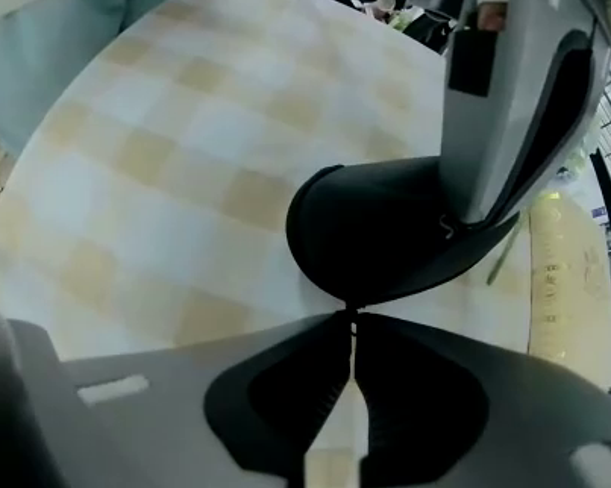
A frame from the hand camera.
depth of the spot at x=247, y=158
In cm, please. 13.0 centimetres or so.
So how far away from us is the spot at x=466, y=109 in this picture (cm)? I'd say 5.5 centimetres.
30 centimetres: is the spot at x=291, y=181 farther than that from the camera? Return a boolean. False
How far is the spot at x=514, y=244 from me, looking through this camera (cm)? Somewhere near 16.5 centimetres.
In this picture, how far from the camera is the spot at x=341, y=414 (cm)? The depth is 11.6 centimetres.
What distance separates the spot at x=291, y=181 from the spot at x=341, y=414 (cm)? Roughly 13.5 centimetres in a straight line.
